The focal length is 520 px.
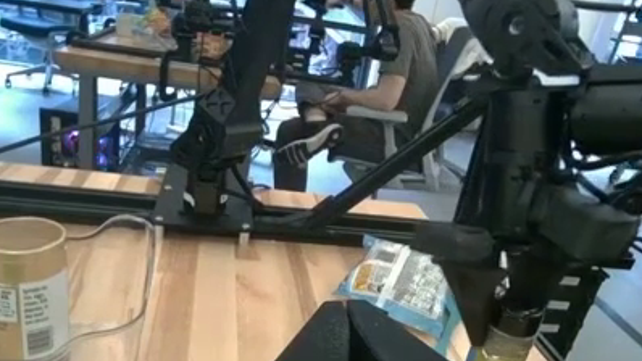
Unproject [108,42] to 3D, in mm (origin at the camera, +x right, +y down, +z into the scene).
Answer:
(-819, -528, 2034)

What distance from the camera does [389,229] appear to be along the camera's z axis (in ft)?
2.474

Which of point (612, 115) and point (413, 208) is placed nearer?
point (612, 115)

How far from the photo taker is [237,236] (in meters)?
0.671

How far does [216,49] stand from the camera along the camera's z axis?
1.892 metres

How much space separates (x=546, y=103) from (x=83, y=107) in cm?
175.4

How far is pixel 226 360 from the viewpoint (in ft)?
1.471

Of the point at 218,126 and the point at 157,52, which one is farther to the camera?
the point at 157,52

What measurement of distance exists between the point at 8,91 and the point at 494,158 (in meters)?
4.621

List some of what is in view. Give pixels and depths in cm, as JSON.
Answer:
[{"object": "dark cap", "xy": [508, 321], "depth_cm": 41.1}, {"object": "blue-and-white packet", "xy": [402, 289], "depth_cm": 54.9}]

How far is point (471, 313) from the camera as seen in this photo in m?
0.422

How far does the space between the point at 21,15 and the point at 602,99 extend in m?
4.242

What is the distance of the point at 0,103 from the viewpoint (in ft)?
12.700

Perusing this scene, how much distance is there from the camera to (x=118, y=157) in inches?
98.08

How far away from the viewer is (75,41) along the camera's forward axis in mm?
1967

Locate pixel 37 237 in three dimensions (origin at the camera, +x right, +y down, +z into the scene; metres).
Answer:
(-0.211, 0.043, 0.378)

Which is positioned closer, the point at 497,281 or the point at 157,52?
the point at 497,281

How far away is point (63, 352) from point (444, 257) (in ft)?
1.013
